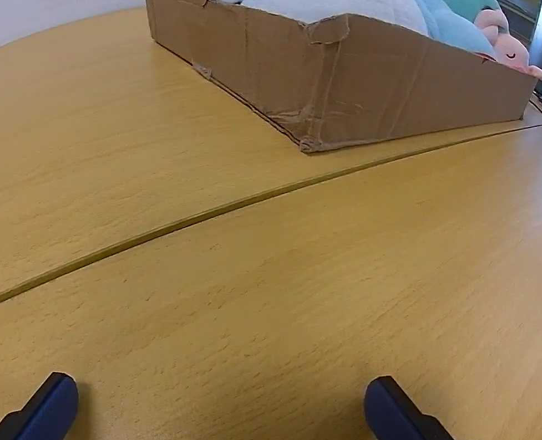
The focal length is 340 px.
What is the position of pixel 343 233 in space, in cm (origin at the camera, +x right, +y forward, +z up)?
(3.4, 15.9, -0.5)

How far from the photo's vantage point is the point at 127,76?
0.284 meters

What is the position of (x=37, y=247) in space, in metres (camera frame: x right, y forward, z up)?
(-0.107, 0.131, -0.009)

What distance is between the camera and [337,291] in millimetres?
135

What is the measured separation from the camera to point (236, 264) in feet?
0.453

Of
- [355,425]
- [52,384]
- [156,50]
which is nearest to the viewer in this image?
[52,384]

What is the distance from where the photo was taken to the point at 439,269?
0.152 m

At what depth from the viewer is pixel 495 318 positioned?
0.138 m

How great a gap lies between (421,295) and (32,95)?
0.355 metres

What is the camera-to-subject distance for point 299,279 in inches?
5.40

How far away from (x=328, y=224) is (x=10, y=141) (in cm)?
22.9

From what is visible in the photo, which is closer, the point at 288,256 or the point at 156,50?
the point at 288,256

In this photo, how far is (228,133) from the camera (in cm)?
21.3

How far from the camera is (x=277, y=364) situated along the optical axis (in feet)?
0.360

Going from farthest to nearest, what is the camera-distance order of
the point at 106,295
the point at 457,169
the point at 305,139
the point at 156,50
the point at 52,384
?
the point at 156,50 → the point at 457,169 → the point at 305,139 → the point at 106,295 → the point at 52,384

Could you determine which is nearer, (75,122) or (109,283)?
(109,283)

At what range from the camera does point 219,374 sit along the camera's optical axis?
104 millimetres

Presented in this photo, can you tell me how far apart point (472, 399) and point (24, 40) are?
0.832 metres

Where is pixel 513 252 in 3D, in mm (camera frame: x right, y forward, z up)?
(152, 173, -12)

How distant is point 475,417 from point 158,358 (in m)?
0.125

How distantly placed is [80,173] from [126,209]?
47 millimetres

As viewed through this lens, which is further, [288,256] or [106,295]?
[288,256]

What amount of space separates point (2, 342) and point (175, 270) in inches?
3.10
